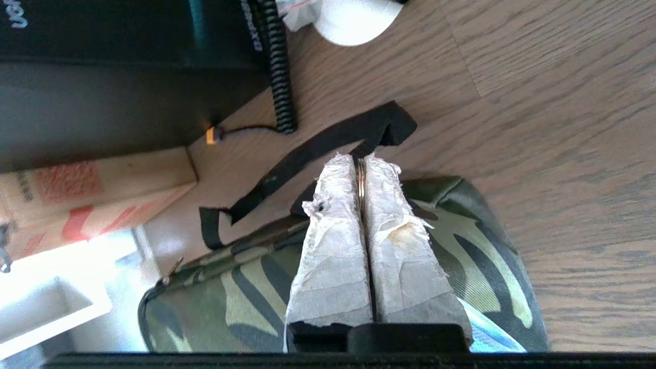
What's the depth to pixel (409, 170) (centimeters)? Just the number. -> 30.9
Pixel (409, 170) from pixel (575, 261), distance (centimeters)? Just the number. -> 14.4
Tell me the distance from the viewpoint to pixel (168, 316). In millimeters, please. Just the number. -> 290
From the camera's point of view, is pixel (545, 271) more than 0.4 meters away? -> no
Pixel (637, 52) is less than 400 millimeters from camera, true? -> yes
